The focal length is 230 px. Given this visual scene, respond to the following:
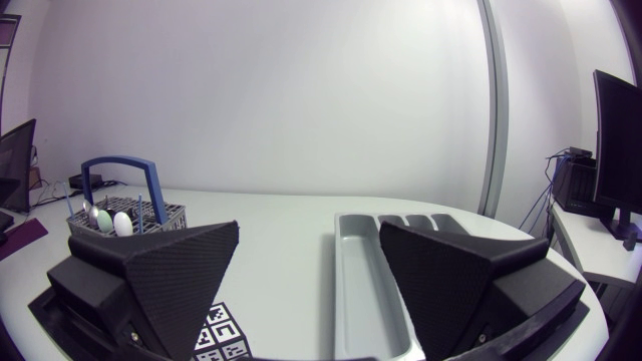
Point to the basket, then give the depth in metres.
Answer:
(126,218), 0.218 metres

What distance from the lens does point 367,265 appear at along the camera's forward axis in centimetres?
38.9

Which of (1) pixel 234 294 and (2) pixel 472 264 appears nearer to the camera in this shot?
(2) pixel 472 264

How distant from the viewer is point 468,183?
0.79 meters

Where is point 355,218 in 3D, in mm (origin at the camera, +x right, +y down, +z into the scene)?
(97, 109, 490)

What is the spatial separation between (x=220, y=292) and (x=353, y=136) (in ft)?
2.11

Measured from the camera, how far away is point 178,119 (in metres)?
0.78

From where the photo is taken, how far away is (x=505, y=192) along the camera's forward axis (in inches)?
30.42

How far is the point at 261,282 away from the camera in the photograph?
0.34 meters

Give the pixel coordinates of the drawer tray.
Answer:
(345, 271)

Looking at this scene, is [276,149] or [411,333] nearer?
[411,333]

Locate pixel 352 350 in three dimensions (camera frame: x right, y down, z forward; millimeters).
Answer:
(48, 214, 203)

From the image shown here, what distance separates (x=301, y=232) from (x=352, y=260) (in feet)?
0.53

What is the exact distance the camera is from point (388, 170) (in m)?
0.81

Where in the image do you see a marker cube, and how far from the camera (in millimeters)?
[223, 336], 166 millimeters

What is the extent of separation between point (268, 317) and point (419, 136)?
2.504 feet

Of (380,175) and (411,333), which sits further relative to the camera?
(380,175)

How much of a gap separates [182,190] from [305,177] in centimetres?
51.0

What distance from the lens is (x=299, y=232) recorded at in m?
0.53

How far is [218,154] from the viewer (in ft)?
2.64
